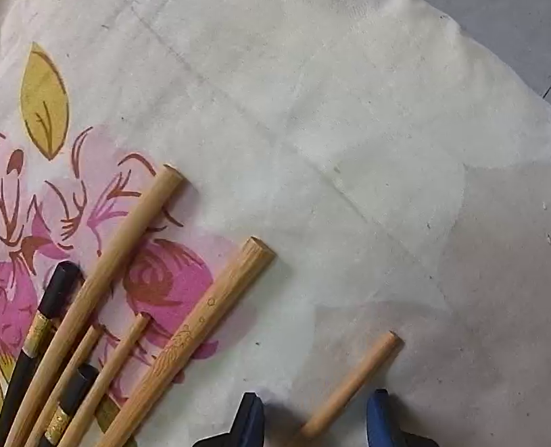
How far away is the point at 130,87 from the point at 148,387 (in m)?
0.099

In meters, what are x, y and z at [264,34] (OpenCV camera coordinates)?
(-0.005, -0.059, 0.119)

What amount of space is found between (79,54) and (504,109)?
14.2 cm

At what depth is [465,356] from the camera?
0.106 m

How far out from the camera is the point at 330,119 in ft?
0.377

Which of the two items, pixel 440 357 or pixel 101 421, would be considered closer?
pixel 440 357

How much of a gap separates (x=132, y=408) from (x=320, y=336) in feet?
0.230

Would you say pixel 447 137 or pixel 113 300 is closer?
pixel 447 137

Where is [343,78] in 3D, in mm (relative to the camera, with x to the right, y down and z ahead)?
(18, -42, 114)

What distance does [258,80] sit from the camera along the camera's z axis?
119 mm

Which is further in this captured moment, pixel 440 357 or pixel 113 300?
pixel 113 300

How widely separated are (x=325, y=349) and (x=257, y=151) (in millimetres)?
60

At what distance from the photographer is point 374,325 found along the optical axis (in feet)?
0.368

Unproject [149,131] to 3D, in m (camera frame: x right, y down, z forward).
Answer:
(-0.040, -0.030, 0.127)

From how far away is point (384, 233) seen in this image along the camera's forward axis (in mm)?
111

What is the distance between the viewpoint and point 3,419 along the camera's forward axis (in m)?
0.141

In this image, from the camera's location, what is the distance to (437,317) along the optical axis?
0.108 meters

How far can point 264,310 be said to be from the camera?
0.120 meters

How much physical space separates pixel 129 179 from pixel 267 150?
0.151 feet

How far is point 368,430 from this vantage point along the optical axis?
10.6cm

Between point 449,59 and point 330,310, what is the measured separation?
0.082m
